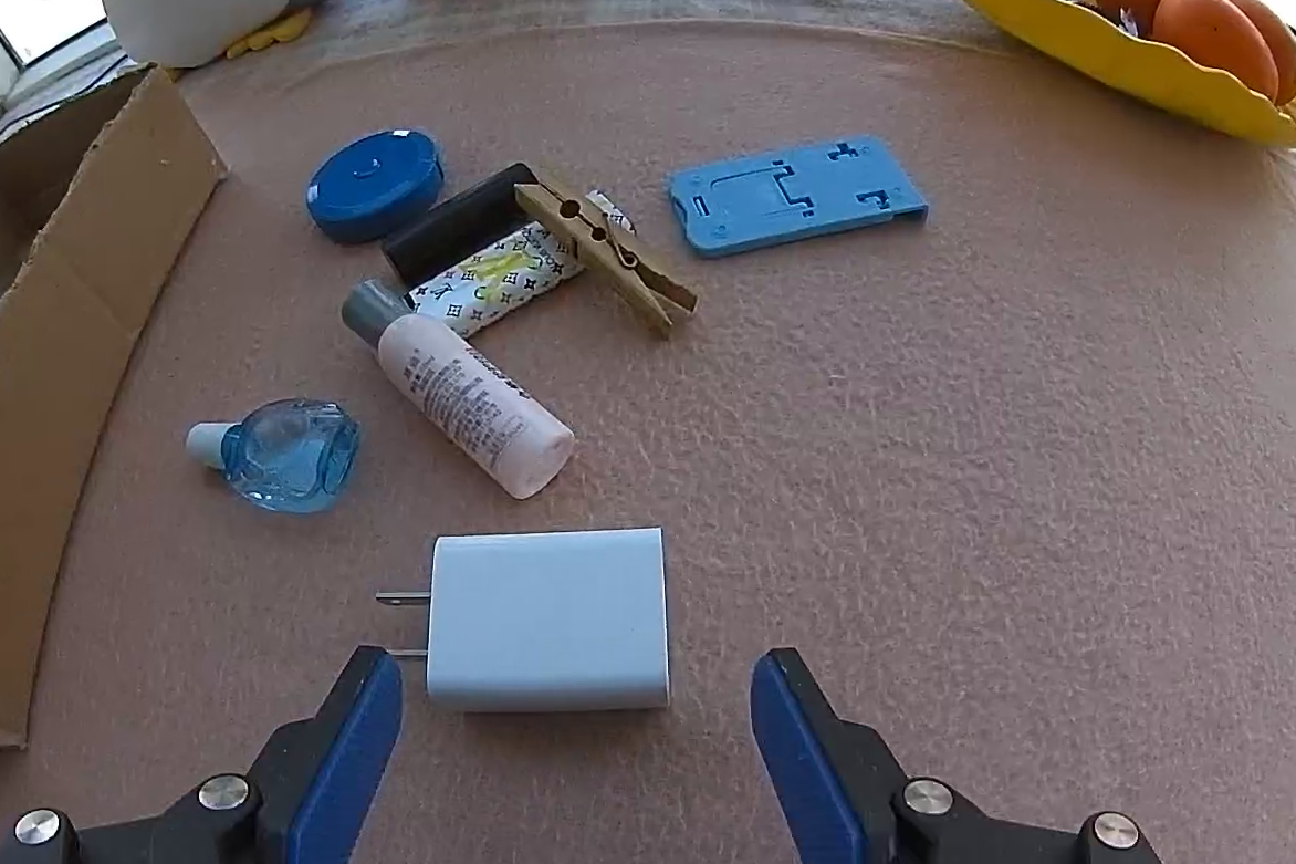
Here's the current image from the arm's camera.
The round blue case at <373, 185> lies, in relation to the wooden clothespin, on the left side of it in the image.
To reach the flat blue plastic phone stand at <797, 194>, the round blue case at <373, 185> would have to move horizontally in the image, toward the right.
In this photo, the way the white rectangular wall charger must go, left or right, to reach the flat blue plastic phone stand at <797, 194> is right.
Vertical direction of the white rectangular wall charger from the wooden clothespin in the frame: down
